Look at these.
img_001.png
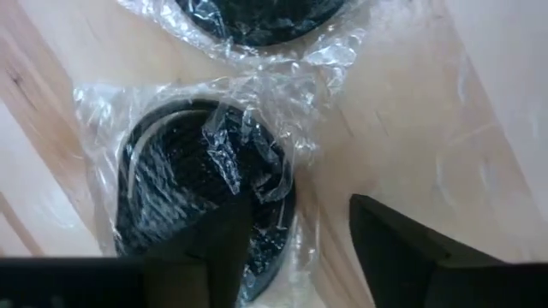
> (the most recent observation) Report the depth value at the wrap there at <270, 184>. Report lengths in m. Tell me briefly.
I'd say 0.096 m.
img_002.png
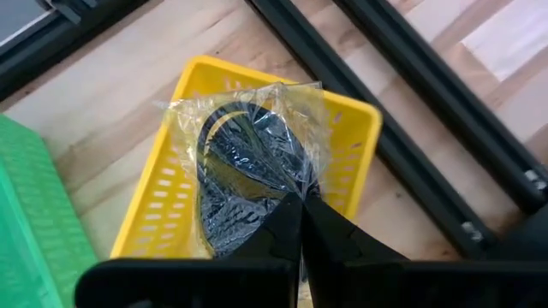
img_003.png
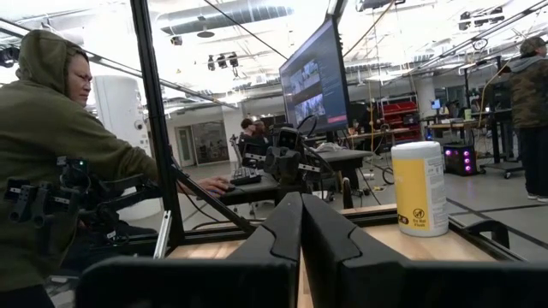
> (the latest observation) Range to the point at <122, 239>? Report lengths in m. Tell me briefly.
Approximately 0.864 m.
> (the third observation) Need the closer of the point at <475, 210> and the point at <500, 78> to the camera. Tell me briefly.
I'd say the point at <475, 210>.
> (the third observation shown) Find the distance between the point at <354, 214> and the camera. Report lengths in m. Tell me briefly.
The camera is 0.829 m from the point at <354, 214>.
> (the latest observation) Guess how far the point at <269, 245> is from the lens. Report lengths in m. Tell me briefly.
It's about 0.064 m away.
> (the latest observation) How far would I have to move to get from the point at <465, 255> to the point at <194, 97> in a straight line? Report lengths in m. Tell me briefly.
It comes to 4.931 m.
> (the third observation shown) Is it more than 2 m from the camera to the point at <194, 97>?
Yep.
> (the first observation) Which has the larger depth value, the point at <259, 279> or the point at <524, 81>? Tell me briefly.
The point at <259, 279> is deeper.
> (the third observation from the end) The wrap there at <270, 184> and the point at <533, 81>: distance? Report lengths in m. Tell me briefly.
I'd say 0.084 m.
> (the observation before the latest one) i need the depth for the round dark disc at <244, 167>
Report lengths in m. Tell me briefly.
Around 0.125 m.
